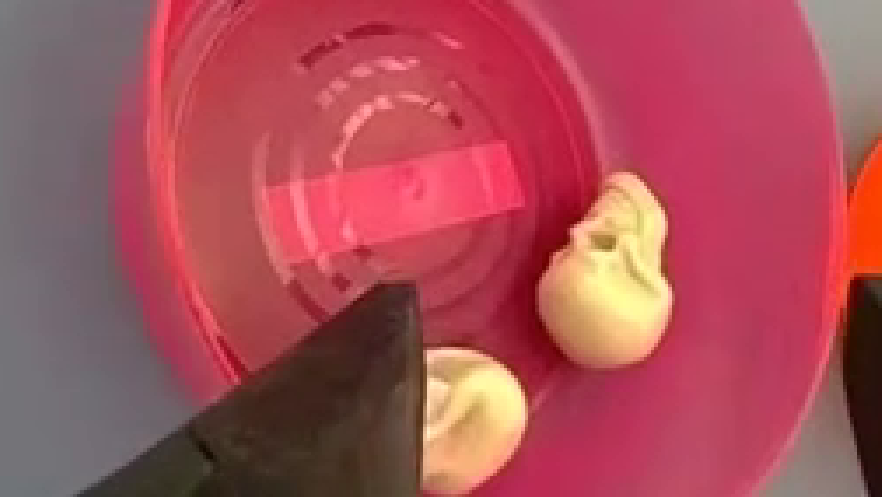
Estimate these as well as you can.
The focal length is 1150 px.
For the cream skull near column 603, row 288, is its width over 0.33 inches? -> Yes.
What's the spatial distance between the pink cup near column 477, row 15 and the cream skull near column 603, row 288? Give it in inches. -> Approximately 2.1 inches.
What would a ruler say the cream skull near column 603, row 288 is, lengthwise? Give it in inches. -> Approximately 1.3 inches.
